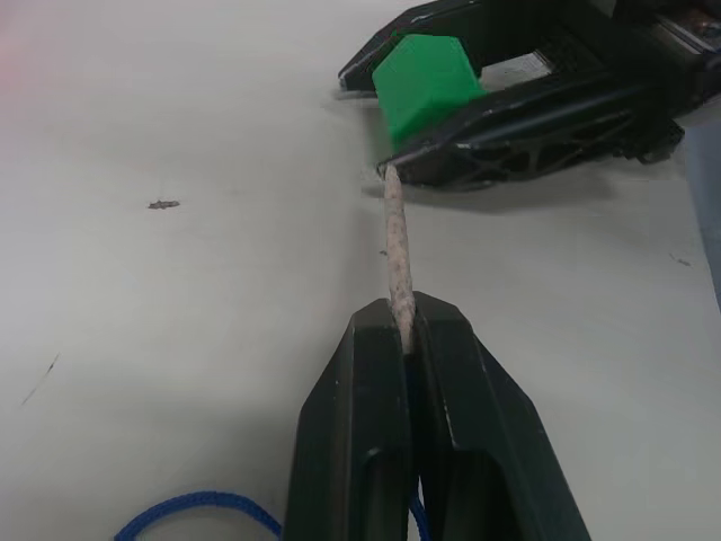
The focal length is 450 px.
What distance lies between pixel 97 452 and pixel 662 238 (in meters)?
0.18

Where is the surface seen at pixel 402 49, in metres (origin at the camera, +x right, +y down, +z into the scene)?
(0.013, -0.068, 0.136)

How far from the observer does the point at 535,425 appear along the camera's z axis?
0.203 feet

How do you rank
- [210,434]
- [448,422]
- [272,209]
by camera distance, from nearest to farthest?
1. [448,422]
2. [210,434]
3. [272,209]

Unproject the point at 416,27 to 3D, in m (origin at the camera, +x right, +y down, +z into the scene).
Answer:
(0.018, -0.078, 0.142)

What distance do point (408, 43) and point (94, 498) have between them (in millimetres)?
143

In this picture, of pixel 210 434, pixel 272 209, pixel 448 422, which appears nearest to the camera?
pixel 448 422

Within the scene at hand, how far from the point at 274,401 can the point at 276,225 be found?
0.162ft

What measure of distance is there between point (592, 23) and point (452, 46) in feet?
0.14

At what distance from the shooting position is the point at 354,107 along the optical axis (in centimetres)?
15.6

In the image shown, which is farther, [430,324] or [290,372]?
[290,372]

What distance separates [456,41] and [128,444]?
0.14m

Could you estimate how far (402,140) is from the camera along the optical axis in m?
0.13

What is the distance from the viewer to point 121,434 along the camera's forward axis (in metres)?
0.10

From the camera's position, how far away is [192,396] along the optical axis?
0.10 meters

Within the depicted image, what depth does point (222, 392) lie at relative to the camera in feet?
0.33

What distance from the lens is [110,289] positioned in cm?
11.2

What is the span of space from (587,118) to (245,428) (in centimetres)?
11.4

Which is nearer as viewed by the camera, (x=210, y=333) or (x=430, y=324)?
(x=430, y=324)

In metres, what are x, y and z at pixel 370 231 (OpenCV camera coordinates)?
(0.003, -0.011, 0.128)

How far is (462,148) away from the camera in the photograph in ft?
0.37

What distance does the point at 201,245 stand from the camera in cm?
12.1

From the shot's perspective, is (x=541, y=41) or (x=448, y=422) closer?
(x=448, y=422)
